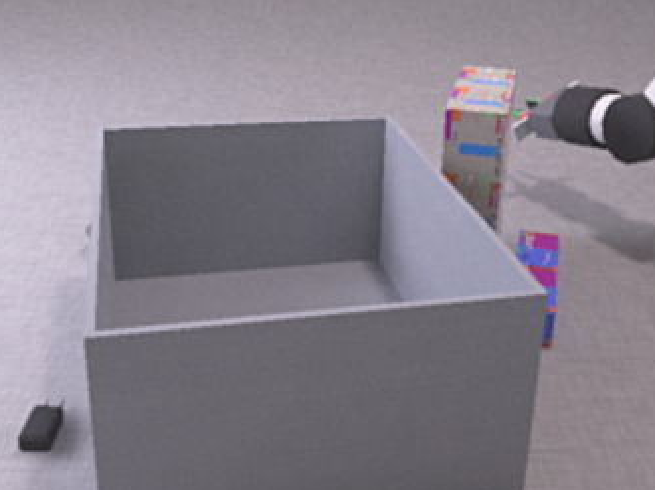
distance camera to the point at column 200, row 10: 2286 millimeters.
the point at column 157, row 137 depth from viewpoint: 919 millimeters.
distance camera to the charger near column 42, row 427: 729 millimeters.
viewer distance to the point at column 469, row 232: 737 millimeters.
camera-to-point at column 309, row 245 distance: 1007 millimeters.
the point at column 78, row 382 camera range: 814 millimeters.
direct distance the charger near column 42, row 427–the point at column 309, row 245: 370 millimeters.
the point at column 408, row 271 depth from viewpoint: 921 millimeters.
